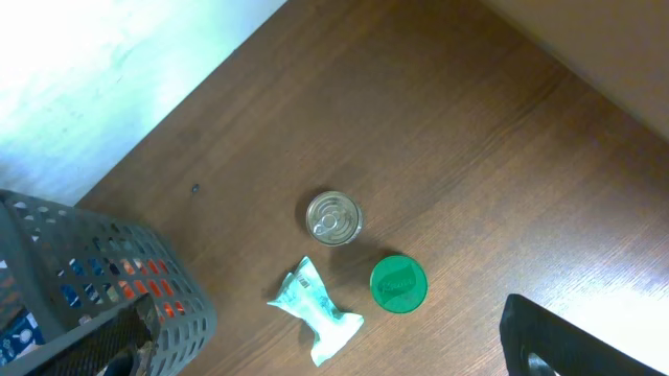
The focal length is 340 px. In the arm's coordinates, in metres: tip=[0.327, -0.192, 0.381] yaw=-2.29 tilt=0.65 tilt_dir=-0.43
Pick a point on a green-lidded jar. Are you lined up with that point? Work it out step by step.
Green-lidded jar: pixel (398, 281)
Spot straight below the gripper: (388, 267)
Offset right in the image ≈ 0.012 m
Offset up in the image ≈ -0.016 m
Image right, in the arm's axes = (cos(yaw), sin(yaw)) = (cos(-2.29), sin(-2.29)) = (-0.659, -0.752)
Image up, in the arm's axes = (-sin(yaw), cos(yaw)) = (0.752, -0.659)
Move = offset right × image right + offset up × image up = 0.012 × (-0.659, -0.752) + (-0.016) × (0.752, -0.659) = (-0.020, 0.002) m
Goal = tip + move = (0.327, -0.192) + (-0.020, 0.002) = (0.307, -0.190) m
Length of the move = √((-0.020)² + 0.002²) = 0.02010 m
Lined up (within 0.02 m)? 0.02010 ≥ 0.02, so no
